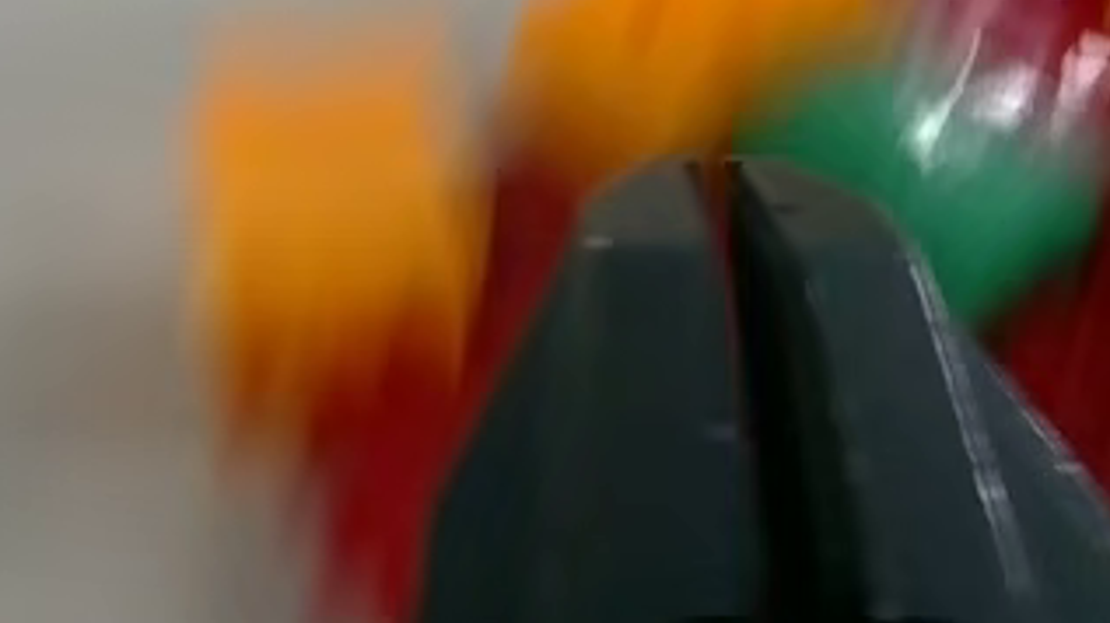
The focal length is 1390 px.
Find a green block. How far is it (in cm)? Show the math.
Pixel: (999, 208)
Opposite edges: (824, 82), (1067, 265)
Span in the image = sqrt((1067 - 824)^2 + (265 - 82)^2) = 304 px
Physical span ≈ 3.5 cm
Distance = focal length * physical span / span in the image = 1390 * 3.5 / 304 = 16.0 cm
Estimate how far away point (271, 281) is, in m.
0.148
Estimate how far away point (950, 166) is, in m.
0.161
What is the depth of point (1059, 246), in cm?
16.0
